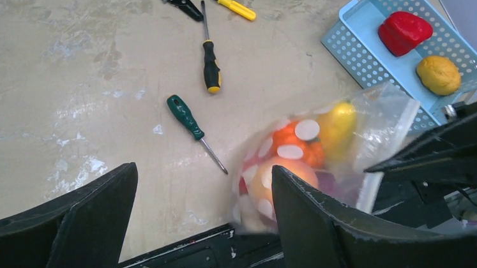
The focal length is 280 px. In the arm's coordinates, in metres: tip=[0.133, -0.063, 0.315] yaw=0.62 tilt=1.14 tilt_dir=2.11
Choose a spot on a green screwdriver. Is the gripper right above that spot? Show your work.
Green screwdriver: at (179, 108)
Spot straight below the gripper: (175, 194)
Offset right in the image ~ -0.002 m
Offset up in the image ~ 0.137 m
Image right, in the arm's axes = (cos(yaw), sin(yaw)) = (cos(0.62), sin(0.62)) = (0.814, 0.581)
Image up, in the arm's axes = (-sin(yaw), cos(yaw)) = (-0.581, 0.814)
Move = offset right * image right + offset up * image up = -0.002 * (0.814, 0.581) + 0.137 * (-0.581, 0.814) = (-0.081, 0.110) m
New position = tip + move = (0.133, -0.063) + (-0.081, 0.110) = (0.052, 0.047) m
Distance to move = sqrt((-0.081)**2 + 0.110**2) = 0.137 m
Lined up (within 0.02 m)? 0.137 >= 0.02, so no
